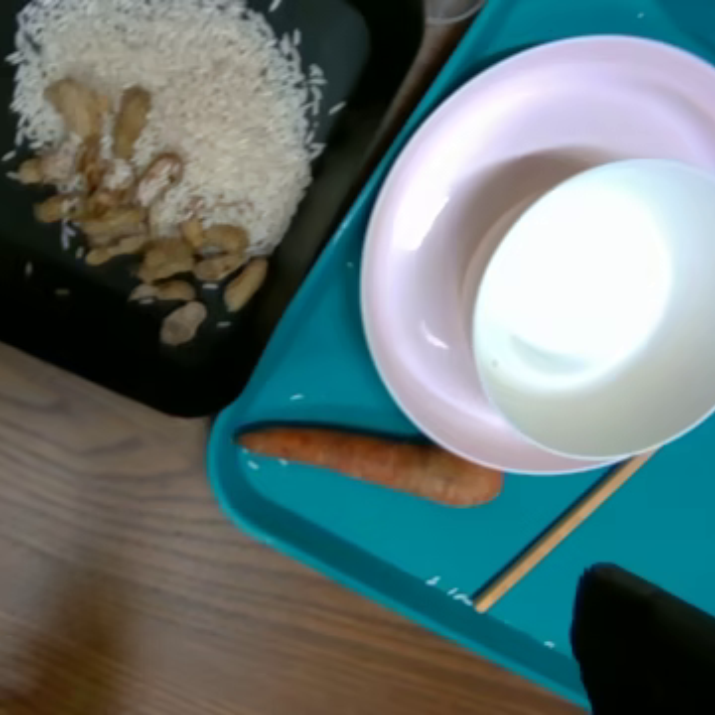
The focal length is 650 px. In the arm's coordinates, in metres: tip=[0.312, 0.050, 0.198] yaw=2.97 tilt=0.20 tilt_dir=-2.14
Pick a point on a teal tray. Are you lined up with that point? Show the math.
Teal tray: at (714, 525)
Going straight down, the gripper lands at: (233, 312)
Error right in the picture ≈ 0.255 m
Error up in the picture ≈ -0.117 m
Picture right, in the arm's axes = (cos(yaw), sin(yaw)) = (cos(2.97), sin(2.97)) = (-0.985, 0.171)
Picture up, in the arm's axes = (-sin(yaw), cos(yaw)) = (-0.171, -0.985)
Move = error right × picture right + error up × picture up = 0.255 × (-0.985, 0.171) + (-0.117) × (-0.171, -0.985) = (-0.231, 0.159) m
Target = tip + move = (0.312, 0.050) + (-0.231, 0.159) = (0.081, 0.209) m
Length of the move = √((-0.231)² + 0.159²) = 0.280 m
Lined up (within 0.02 m)? 0.280 ≥ 0.02, so no
